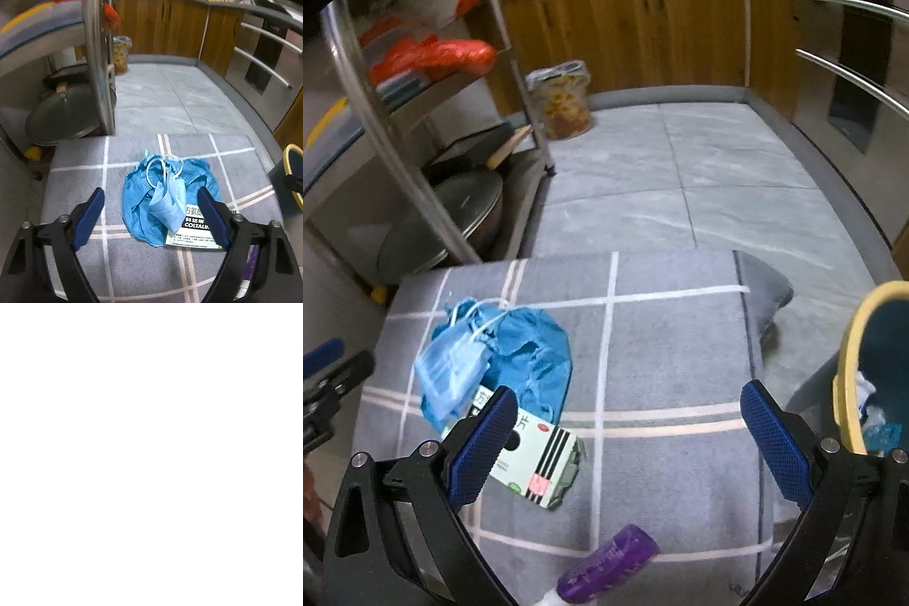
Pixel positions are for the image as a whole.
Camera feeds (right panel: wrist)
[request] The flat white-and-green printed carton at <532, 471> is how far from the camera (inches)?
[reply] Approximately 7.9 in.
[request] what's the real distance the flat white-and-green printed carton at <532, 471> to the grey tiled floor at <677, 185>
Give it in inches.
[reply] The distance is about 29.8 in.
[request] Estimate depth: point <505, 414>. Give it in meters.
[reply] About 0.099 m.
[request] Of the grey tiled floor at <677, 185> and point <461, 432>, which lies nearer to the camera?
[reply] Point <461, 432>, by the look of it.
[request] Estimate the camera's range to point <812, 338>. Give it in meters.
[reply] The camera is 0.440 m from point <812, 338>.
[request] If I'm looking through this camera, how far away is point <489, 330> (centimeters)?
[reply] The camera is 27.8 cm from point <489, 330>.
